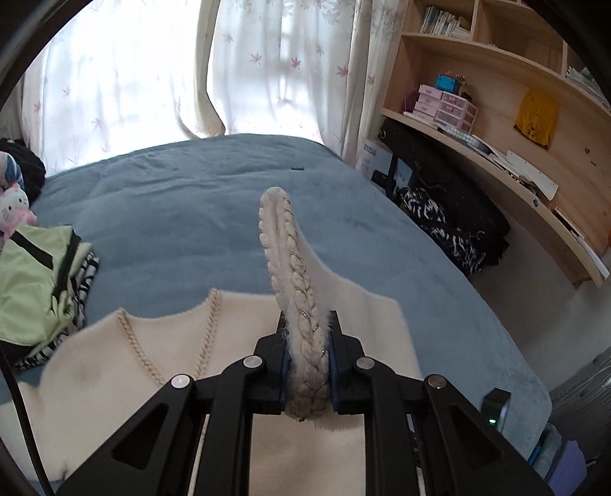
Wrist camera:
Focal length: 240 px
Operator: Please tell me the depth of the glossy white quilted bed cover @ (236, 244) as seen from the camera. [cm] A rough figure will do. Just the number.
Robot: no glossy white quilted bed cover visible
Operator: At what distance from the camera does the point at (316, 218) appear? [cm] A rough figure will do. Just the number.
Robot: 58
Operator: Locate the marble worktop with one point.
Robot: no marble worktop in view
Operator: How far apart, point to point, are the blue bed cover @ (191, 214) and the point at (458, 88)? [cm] A rough figure will do. Just the number.
Robot: 116
Operator: How do the point at (156, 213) and the cream knitted sweater @ (160, 366) compare, which is closer to the camera?
Robot: cream knitted sweater @ (160, 366)
